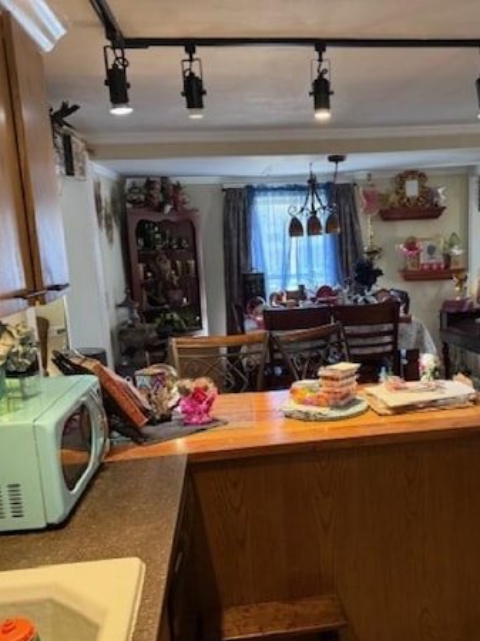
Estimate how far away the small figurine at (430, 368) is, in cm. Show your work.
Endpoints: (429, 352), (429, 381)
Real size ≈ 10.7 cm
Size in pixels = 381 − 352 = 29 px
Focal length ≈ 620 px
Depth = focal length × real size ÷ size in pixels = 620 × 10.7 ÷ 29 = 228.8 cm
